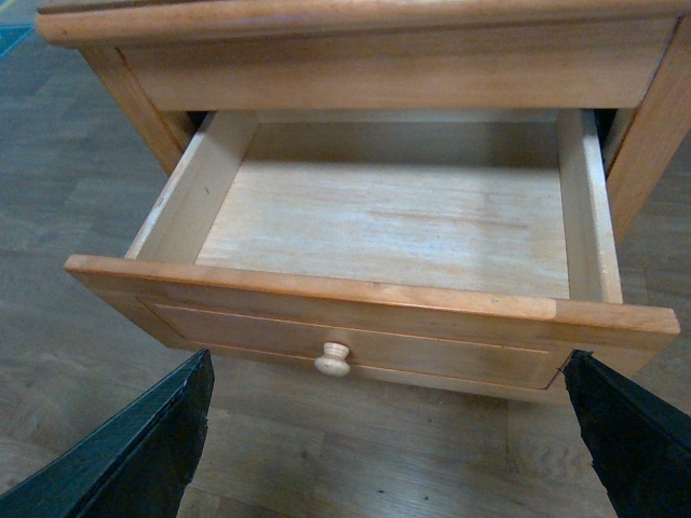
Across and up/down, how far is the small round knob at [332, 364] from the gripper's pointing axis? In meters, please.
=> left by 0.018 meters, down by 0.134 meters
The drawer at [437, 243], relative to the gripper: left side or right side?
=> right
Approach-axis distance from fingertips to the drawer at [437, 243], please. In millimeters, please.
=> roughly 266 millimeters
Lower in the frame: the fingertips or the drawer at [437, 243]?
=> the fingertips
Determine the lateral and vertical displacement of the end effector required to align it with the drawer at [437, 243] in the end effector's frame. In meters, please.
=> right by 0.073 meters, down by 0.106 meters
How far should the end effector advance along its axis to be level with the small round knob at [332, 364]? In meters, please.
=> roughly 0.142 meters
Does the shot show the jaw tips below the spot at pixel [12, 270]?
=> yes
